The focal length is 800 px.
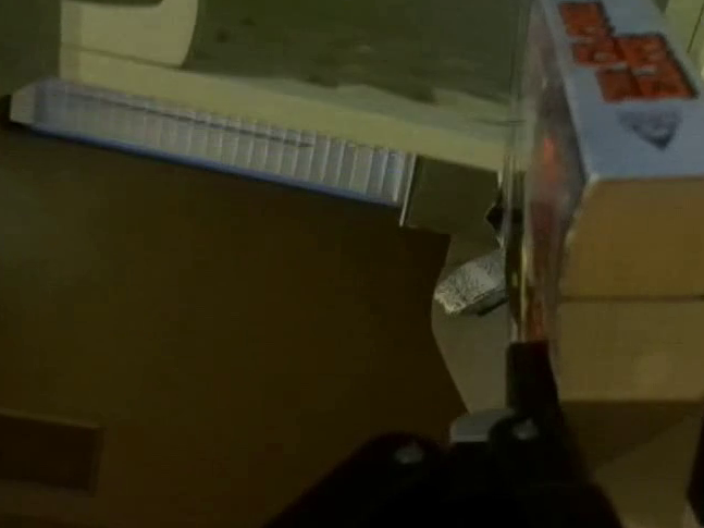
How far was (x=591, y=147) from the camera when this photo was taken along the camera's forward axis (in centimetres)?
12.0

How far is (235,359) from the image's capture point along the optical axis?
2625mm

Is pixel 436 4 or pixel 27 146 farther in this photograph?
pixel 27 146

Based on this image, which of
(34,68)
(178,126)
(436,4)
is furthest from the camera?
(178,126)

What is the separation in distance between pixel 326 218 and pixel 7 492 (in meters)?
1.339

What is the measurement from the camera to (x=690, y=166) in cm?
11.1

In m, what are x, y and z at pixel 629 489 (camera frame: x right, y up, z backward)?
(0.052, -0.042, -0.143)

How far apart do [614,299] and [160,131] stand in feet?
8.334

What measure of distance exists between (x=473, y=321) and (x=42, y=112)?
148.6 centimetres

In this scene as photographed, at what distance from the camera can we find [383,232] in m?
2.577

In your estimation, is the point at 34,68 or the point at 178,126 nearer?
the point at 34,68

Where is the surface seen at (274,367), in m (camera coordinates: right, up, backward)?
(-0.243, -0.336, -2.625)

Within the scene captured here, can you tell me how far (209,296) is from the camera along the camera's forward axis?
2.604 m

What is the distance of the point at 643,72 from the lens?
0.455 ft

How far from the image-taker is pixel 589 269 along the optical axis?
0.121 metres

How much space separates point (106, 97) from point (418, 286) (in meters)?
1.101

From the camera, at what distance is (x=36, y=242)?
2586 millimetres

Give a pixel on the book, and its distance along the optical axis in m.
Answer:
(658, 278), 0.119 m
